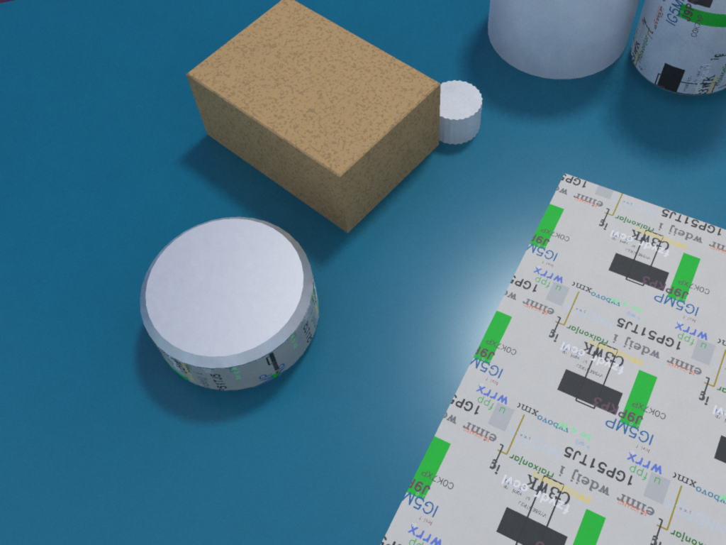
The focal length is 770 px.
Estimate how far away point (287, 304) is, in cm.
36.7
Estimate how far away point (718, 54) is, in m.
0.430
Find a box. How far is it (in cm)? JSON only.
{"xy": [318, 110], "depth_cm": 40.8}
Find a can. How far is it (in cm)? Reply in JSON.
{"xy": [230, 303], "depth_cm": 36.9}
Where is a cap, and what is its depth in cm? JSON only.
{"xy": [459, 112], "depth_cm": 44.0}
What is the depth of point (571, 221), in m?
0.422
